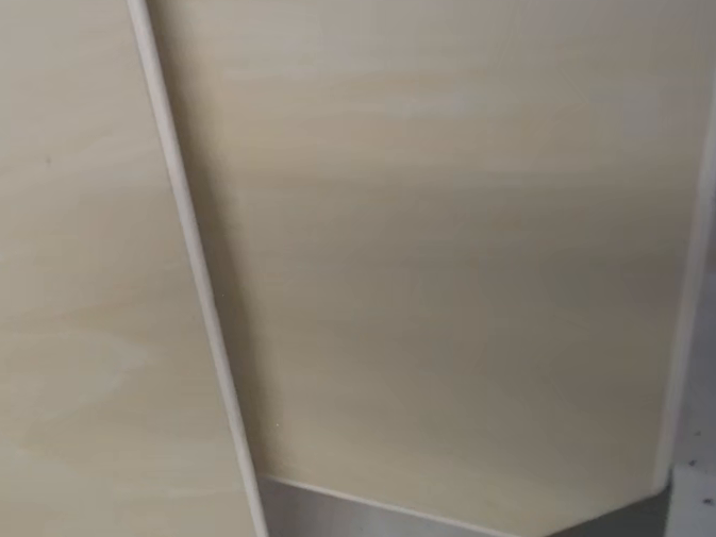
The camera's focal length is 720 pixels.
From the viewpoint of this photo, point (492, 436) is 0.203 metres away.
Point (383, 305) appears at a camera distance of 0.185 metres.
The camera is separated from point (225, 462) by 0.204 metres.
The picture puts point (292, 413) at a depth of 0.209 metres.
As far as I can tell, point (31, 468) is 0.192 metres from the camera.
The distance separating point (31, 468) and point (225, 462) is roughly 0.057 metres.
With point (498, 11) set to zero depth, point (46, 345) sits at 0.029 metres.
